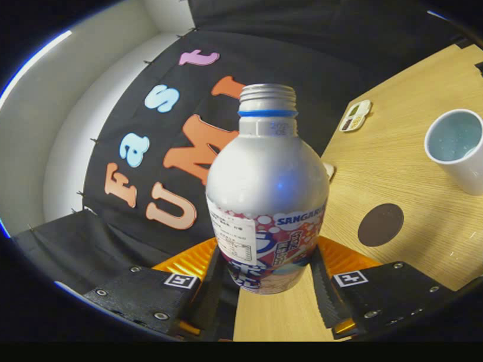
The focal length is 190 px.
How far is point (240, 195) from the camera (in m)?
0.08
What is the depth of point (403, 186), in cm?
20.2
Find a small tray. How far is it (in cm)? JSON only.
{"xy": [355, 115], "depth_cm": 47.5}
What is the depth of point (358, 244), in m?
0.23
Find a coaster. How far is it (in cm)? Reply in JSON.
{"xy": [380, 224], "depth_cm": 21.1}
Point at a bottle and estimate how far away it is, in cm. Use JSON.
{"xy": [266, 185], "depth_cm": 7.8}
